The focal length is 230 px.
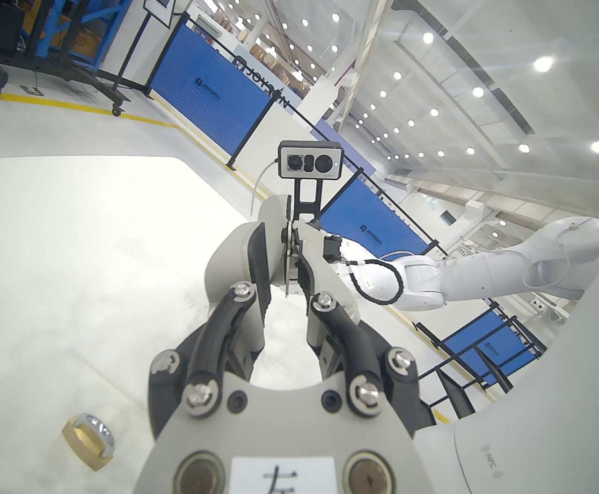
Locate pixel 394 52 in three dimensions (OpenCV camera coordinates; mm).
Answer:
(2099, -3973, 4334)

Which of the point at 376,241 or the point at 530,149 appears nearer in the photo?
the point at 376,241

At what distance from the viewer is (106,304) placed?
0.260 metres

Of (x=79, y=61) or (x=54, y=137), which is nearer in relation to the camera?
(x=54, y=137)

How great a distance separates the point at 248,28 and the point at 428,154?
5899mm

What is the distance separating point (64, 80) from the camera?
1705 mm

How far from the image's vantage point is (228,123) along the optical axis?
9.193ft

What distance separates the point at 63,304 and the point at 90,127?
6.764ft

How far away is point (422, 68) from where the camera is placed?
4249mm

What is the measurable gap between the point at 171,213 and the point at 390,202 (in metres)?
3.112

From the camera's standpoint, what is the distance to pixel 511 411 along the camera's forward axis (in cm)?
27.2

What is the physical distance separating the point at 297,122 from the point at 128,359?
10.012ft

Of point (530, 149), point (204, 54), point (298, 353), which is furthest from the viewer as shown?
point (530, 149)

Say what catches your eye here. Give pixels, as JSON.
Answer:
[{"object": "key", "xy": [288, 261]}]

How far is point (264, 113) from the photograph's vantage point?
274.0cm

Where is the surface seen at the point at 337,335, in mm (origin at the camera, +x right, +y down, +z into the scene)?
(16, 31, 78)

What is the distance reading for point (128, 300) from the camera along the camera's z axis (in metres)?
0.283

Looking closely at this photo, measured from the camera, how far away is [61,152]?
3.975ft
